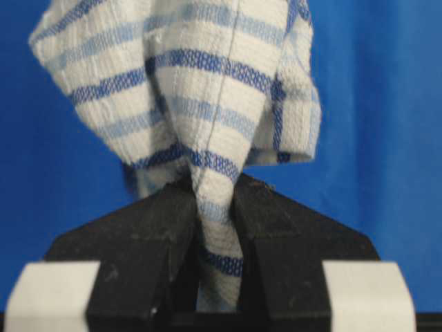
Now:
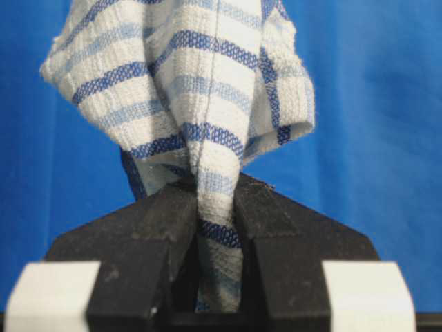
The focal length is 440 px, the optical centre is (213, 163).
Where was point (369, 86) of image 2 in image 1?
out of view
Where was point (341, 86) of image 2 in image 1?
out of view
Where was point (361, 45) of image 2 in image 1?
out of view
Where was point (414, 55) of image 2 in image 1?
out of view
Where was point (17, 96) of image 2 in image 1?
out of view
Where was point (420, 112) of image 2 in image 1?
out of view
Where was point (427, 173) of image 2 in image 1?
out of view
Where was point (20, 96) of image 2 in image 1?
out of view
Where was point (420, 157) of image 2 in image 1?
out of view
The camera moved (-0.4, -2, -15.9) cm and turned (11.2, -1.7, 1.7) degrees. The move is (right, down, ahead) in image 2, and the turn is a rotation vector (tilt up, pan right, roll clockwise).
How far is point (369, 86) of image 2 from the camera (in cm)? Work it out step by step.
Match in image 1: out of view, so can't triangulate
Estimated depth ≈ 51.1 cm
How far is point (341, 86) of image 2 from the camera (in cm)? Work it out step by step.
Match in image 1: out of view, so can't triangulate
Estimated depth ≈ 51.1 cm
